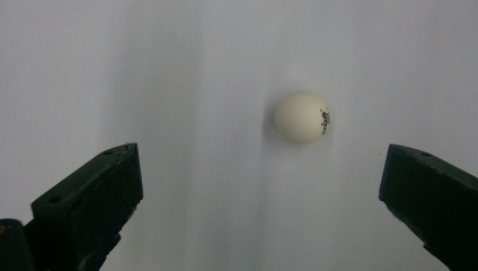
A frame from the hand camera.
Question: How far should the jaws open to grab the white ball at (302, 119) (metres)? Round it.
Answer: Somewhere near 0.04 m.

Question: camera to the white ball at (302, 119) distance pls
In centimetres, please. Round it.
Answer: Maybe 17 cm.

